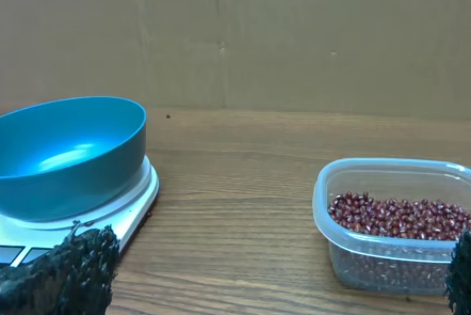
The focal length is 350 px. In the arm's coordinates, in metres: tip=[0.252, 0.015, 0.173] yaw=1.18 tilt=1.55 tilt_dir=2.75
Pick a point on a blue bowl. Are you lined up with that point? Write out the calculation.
Blue bowl: at (71, 140)
Going straight down, the gripper lands: below the picture
Gap right in the picture ≈ -0.257 m
Gap up in the picture ≈ 0.288 m
Picture right, in the arm's axes = (cos(yaw), sin(yaw)) = (cos(1.18), sin(1.18)) = (0.381, 0.925)
Picture up, in the arm's axes = (-sin(yaw), cos(yaw)) = (-0.925, 0.381)
Move = gap right × picture right + gap up × picture up = -0.257 × (0.381, 0.925) + 0.288 × (-0.925, 0.381) = (-0.364, -0.128) m
New position = tip + move = (0.252, 0.015) + (-0.364, -0.128) = (-0.112, -0.113) m
Length of the move = √((-0.364)² + (-0.128)²) = 0.386 m
Lined up (within 0.02 m)? 0.386 ≥ 0.02, so no
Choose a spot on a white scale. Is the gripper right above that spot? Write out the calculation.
White scale: at (3, 240)
Going straight down, the gripper lands: below the picture
Gap right in the picture ≈ -0.259 m
Gap up in the picture ≈ 0.163 m
Picture right, in the arm's axes = (cos(yaw), sin(yaw)) = (cos(1.18), sin(1.18)) = (0.381, 0.925)
Picture up, in the arm's axes = (-sin(yaw), cos(yaw)) = (-0.925, 0.381)
Move = gap right × picture right + gap up × picture up = -0.259 × (0.381, 0.925) + 0.163 × (-0.925, 0.381) = (-0.249, -0.177) m
New position = tip + move = (0.252, 0.015) + (-0.249, -0.177) = (0.003, -0.162) m
Length of the move = √((-0.249)² + (-0.177)²) = 0.305 m
Lined up (within 0.02 m)? 0.305 ≥ 0.02, so no
